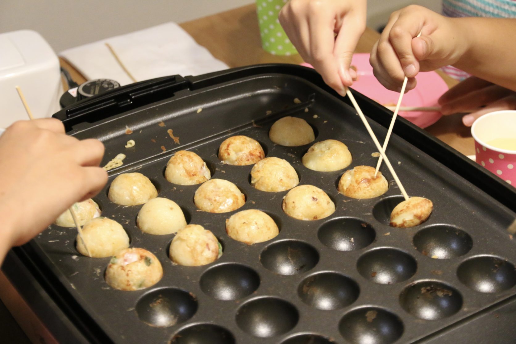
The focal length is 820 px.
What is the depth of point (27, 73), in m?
0.802
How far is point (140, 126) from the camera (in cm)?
72.8
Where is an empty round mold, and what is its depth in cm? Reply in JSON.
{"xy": [430, 300], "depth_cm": 57.0}
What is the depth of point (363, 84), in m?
0.902
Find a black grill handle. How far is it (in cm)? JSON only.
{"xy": [121, 100], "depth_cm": 73.3}
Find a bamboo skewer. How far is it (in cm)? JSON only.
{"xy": [70, 208], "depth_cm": 57.4}
